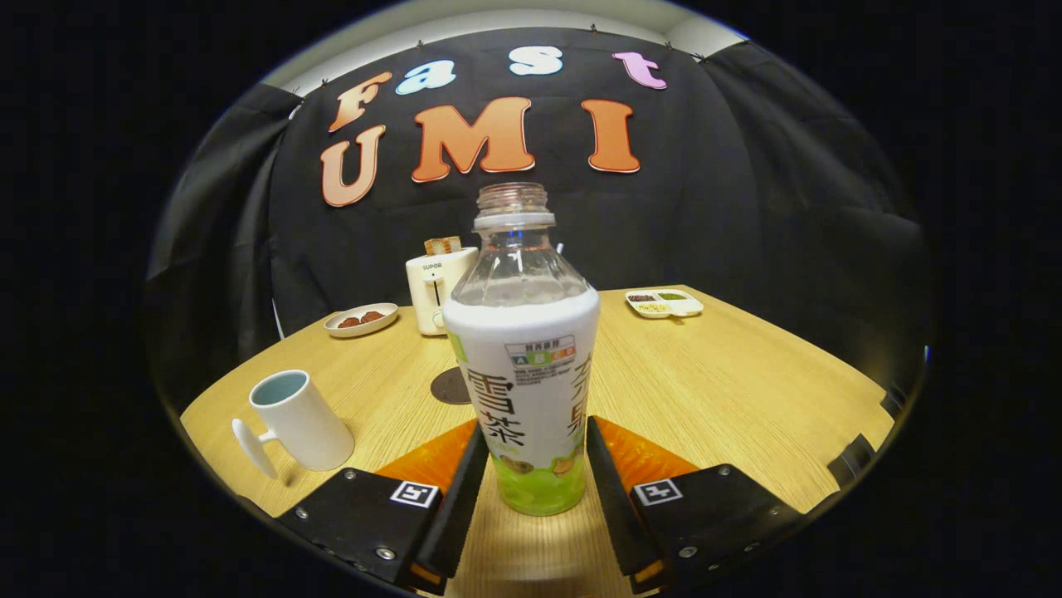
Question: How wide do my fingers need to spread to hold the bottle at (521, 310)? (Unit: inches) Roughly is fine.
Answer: Approx. 2 inches

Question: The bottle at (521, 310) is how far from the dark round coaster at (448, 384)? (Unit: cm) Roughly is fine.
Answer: Approx. 26 centimeters

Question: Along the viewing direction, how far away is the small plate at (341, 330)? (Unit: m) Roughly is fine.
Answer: Approx. 0.47 meters

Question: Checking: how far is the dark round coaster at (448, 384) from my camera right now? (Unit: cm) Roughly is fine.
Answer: Approx. 30 centimeters

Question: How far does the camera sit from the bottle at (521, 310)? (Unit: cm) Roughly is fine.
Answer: Approx. 8 centimeters

